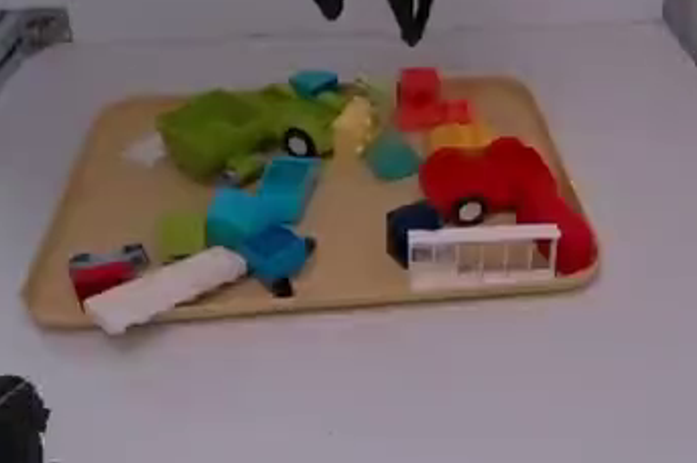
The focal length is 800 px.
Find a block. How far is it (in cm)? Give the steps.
Pixel: (421, 216)
Endpoints: (388, 249), (426, 204)
Apparent size = √((426 − 388)² + (249 − 204)²) = 59 px
Physical size ≈ 4.0 cm
Distance from the camera = focal length × physical size ÷ apparent size = 800 × 4.0 ÷ 59 = 54.2 cm
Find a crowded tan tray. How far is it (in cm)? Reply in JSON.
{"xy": [114, 202], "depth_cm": 59.4}
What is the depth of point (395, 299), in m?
0.510
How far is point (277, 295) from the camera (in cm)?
51.1
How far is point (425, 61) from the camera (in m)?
0.787
